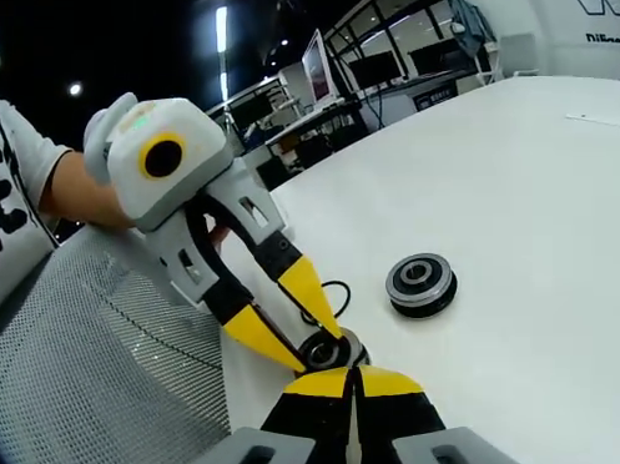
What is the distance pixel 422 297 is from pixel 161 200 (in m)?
0.145

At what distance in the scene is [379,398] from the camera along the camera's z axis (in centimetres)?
7.3

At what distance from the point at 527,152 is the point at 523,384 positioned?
0.275 metres

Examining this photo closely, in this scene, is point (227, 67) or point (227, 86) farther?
point (227, 86)

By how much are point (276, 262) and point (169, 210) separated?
0.066 meters

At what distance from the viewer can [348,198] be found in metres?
0.351

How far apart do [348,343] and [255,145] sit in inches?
153.02

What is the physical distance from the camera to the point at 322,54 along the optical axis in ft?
2.156

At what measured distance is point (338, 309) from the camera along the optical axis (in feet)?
0.609

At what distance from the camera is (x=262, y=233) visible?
15.0 cm

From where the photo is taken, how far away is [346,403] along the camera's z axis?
7.5 cm

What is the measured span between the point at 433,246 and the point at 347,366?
11.7 centimetres

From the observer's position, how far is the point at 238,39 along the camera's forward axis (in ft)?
10.304

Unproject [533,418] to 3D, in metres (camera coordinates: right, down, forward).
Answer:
(0.089, 0.078, 0.057)

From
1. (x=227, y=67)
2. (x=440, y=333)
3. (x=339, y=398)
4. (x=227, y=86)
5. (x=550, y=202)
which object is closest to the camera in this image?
(x=339, y=398)

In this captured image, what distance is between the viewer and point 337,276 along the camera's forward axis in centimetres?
22.0

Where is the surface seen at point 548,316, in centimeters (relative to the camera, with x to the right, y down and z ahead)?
(12.1, 4.3, 8.9)

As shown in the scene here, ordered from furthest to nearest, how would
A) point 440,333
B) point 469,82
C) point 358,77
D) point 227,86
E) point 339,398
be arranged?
point 227,86 → point 358,77 → point 469,82 → point 440,333 → point 339,398

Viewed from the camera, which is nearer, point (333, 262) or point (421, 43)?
point (333, 262)

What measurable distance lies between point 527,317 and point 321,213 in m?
0.282

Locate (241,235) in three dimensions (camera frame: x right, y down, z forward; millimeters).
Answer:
(-41, 2, 156)

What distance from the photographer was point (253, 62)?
4.069 m

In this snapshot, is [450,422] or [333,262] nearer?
[450,422]
